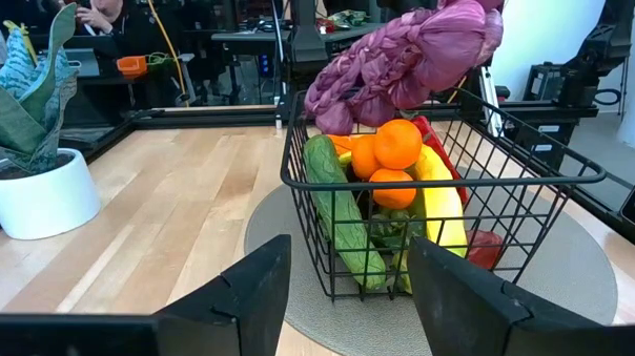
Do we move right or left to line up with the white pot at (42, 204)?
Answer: left
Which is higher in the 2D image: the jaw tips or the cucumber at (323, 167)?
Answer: The cucumber at (323, 167)
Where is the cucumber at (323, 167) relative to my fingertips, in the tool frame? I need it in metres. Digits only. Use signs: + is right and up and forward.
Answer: [-0.008, -0.027, 0.196]
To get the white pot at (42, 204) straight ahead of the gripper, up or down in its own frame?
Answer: down
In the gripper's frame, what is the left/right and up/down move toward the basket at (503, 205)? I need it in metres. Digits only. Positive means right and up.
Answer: [0.212, -0.101]
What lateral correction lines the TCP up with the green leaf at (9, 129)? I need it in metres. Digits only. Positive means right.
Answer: -0.319
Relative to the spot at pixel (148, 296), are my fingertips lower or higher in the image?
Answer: Higher
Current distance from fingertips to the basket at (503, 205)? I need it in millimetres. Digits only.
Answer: 371
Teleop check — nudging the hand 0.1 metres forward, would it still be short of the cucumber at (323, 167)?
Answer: Yes
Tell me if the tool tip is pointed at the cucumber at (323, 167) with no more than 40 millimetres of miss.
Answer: Yes
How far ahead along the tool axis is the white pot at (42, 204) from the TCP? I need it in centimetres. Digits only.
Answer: 24.3
